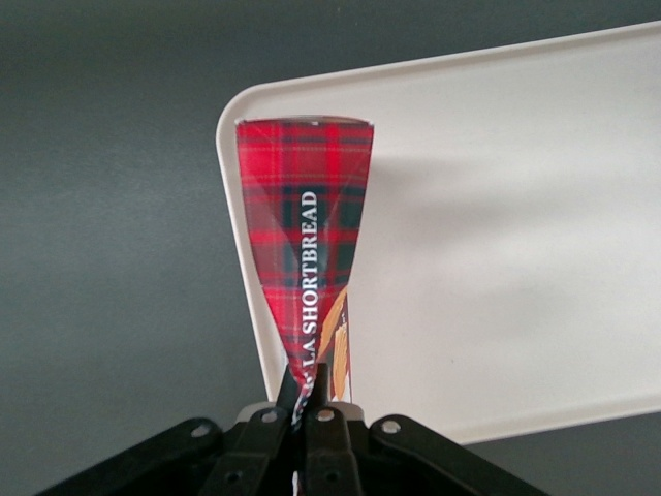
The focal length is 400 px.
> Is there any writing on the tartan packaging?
Yes, there is white lettering on it.
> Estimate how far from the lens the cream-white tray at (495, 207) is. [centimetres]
27.3
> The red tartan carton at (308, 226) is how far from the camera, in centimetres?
11.4
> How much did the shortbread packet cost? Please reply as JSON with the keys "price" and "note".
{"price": null, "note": "The photo doesn't show what the packet cost, so I can't tell."}
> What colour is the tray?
The tray is a creamy white.
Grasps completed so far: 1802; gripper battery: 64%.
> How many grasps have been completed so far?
So far, 1802 grasps have been completed.
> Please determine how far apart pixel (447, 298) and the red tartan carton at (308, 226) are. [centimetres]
19.3
